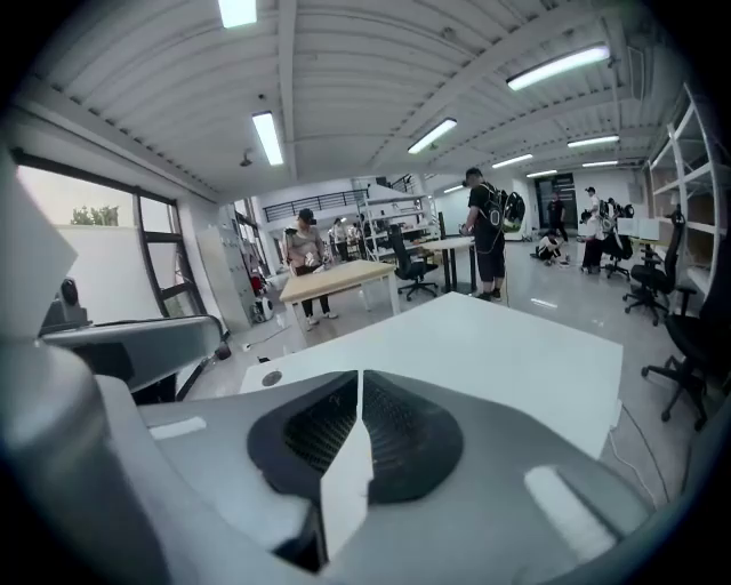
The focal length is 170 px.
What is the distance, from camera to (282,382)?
0.36m

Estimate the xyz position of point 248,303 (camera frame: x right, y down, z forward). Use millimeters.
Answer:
(-2041, 271, 2746)

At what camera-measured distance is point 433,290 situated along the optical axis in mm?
2381

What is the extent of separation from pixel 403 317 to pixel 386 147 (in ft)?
11.71

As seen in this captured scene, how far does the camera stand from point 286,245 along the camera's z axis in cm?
189.5

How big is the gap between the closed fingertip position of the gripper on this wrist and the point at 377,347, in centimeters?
36.0

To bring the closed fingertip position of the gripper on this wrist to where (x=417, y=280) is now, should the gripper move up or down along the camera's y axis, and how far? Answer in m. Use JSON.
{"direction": "up", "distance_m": 0.166}

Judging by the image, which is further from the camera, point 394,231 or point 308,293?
point 394,231

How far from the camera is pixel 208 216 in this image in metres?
2.43

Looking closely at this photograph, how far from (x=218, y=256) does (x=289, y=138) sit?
1972mm

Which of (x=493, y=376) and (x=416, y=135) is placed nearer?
(x=493, y=376)

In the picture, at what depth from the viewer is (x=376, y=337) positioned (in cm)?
49.2

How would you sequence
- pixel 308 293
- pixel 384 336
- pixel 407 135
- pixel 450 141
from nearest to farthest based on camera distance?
pixel 384 336 < pixel 308 293 < pixel 407 135 < pixel 450 141

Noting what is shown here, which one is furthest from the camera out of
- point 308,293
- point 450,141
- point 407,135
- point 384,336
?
point 450,141

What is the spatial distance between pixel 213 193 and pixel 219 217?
1.805ft

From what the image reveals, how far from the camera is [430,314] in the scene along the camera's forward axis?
53.9 cm

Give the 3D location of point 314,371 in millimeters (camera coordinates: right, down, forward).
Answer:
(-120, 210, 399)

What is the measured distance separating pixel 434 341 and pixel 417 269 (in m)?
1.87

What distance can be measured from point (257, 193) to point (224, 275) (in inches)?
77.76

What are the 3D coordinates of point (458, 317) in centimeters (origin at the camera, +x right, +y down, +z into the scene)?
(29.2, 8.8, 48.1)

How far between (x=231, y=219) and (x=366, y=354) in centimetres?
489.0

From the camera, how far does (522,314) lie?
381 millimetres

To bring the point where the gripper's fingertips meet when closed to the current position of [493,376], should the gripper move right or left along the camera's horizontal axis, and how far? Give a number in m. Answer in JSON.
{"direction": "right", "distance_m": 0.256}

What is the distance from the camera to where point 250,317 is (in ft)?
8.78

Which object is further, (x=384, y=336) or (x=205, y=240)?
(x=205, y=240)

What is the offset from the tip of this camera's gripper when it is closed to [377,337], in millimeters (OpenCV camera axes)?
(50, 92, 385)

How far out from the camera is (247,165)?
1.72 m
